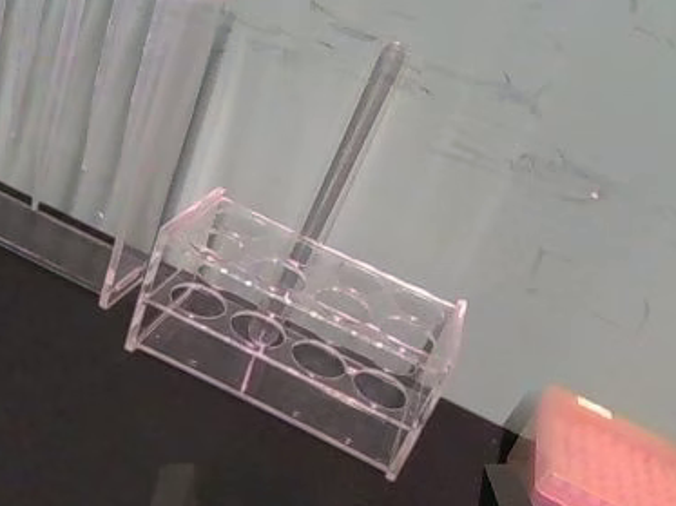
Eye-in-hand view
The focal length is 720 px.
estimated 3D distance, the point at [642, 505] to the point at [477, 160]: 18.9 centimeters
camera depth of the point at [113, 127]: 44.0 centimeters
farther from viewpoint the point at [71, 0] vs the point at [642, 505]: the point at [71, 0]
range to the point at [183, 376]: 36.6 centimeters
